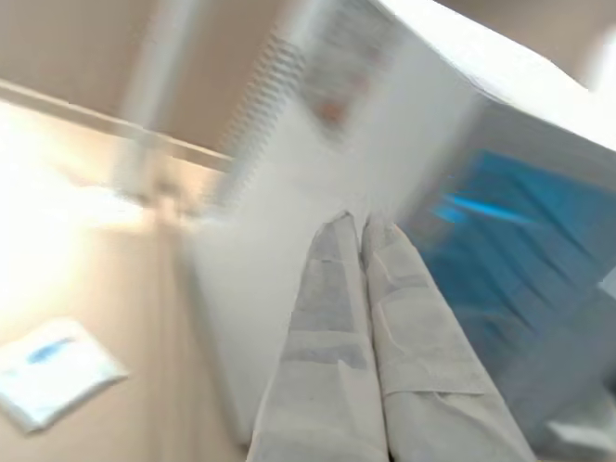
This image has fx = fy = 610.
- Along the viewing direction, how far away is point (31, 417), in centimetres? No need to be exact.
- 58 cm.
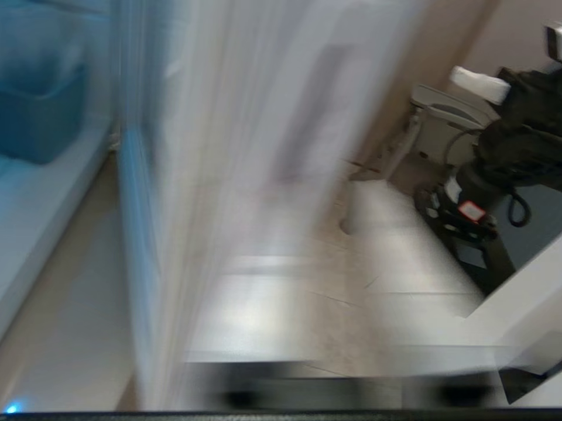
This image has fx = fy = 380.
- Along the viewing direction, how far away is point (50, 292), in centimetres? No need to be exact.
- 34 cm.
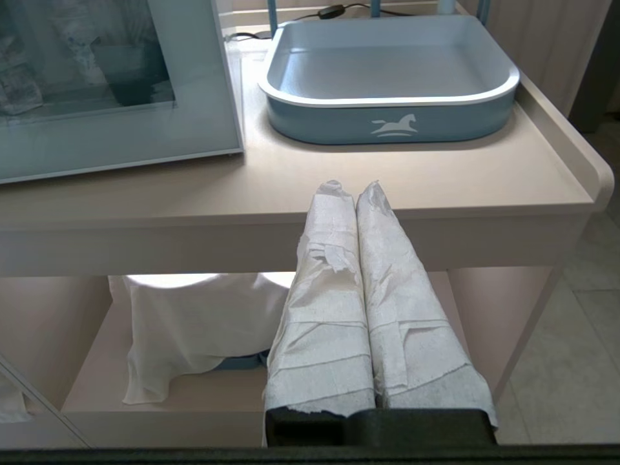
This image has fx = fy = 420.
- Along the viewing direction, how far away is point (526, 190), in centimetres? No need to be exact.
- 44 cm.
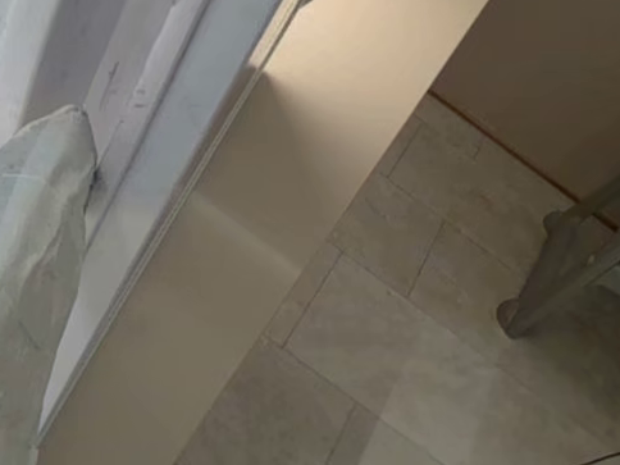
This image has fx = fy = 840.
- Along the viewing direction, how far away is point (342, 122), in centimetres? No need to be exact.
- 57 cm.
